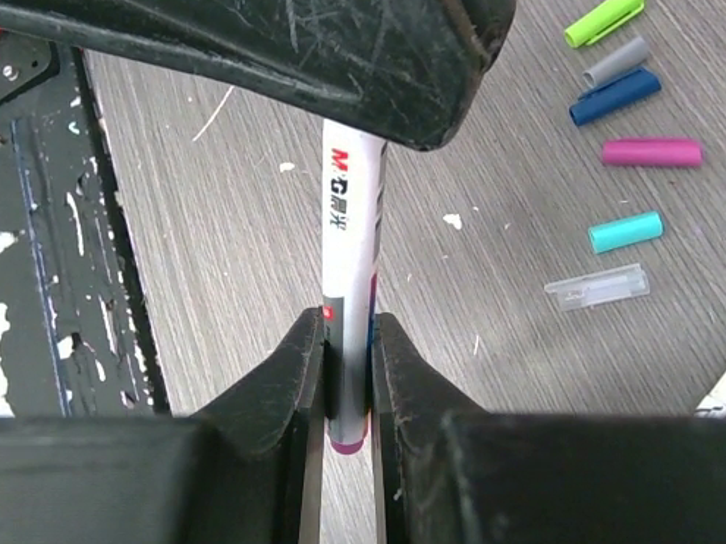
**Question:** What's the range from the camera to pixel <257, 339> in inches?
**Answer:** about 12.7 in

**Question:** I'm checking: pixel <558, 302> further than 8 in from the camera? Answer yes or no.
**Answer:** yes

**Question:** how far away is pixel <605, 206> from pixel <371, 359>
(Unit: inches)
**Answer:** about 8.0 in

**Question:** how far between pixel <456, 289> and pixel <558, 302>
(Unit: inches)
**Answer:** about 1.9 in

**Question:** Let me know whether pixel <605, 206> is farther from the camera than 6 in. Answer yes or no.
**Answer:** yes

